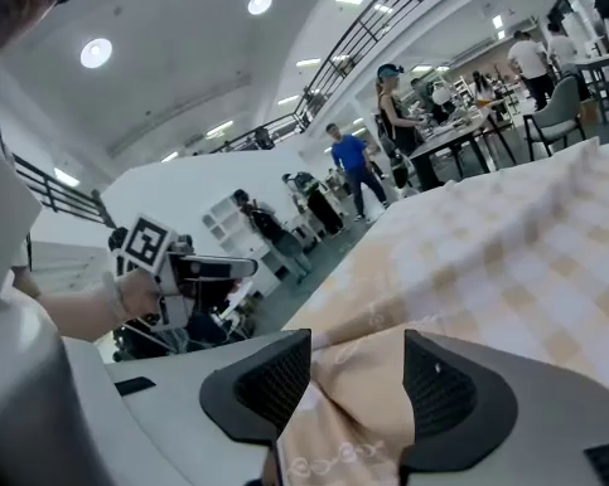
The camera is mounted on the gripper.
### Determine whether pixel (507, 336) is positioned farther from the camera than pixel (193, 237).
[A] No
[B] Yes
[A]

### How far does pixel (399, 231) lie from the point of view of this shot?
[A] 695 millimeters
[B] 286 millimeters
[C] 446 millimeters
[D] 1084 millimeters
[C]

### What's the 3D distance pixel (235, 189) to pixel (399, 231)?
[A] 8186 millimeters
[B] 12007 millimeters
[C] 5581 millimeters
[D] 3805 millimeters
[D]

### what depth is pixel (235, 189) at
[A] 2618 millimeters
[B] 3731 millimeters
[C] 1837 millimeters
[B]

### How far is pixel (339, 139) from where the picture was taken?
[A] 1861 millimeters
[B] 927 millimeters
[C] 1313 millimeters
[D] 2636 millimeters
[D]

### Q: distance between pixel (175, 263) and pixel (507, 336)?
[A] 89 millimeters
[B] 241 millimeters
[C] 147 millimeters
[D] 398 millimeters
[D]

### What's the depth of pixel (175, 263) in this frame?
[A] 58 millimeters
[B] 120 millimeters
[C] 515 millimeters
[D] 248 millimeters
[D]

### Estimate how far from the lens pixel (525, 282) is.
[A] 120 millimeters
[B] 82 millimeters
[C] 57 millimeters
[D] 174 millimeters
[A]

